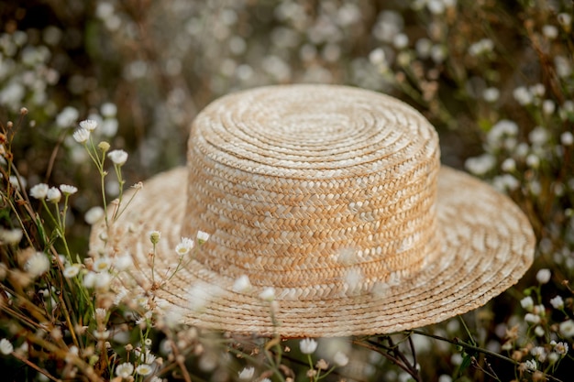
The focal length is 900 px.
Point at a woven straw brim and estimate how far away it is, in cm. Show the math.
Location: (388, 310)
Endpoints: (94, 247), (531, 262)
Size in the image = sqrt((531 - 94)^2 + (262 - 247)^2) = 437 px
Real size ≈ 31.7 cm
Depth = focal length * real size / size in the image = 900 * 31.7 / 437 = 65.3 cm
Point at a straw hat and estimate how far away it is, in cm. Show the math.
Location: (318, 221)
Endpoints: (98, 228), (531, 228)
Size in the image = 531 - 98 = 433 px
Real size ≈ 30.6 cm
Depth = focal length * real size / size in the image = 900 * 30.6 / 433 = 63.6 cm
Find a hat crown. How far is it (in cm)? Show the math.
Location: (312, 190)
Endpoints: (189, 180), (435, 197)
Size in the image = sqrt((435 - 189)^2 + (197 - 180)^2) = 247 px
Real size ≈ 17.3 cm
Depth = focal length * real size / size in the image = 900 * 17.3 / 247 = 63.0 cm
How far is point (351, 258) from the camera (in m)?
0.625
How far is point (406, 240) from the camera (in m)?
0.652
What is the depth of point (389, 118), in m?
0.690
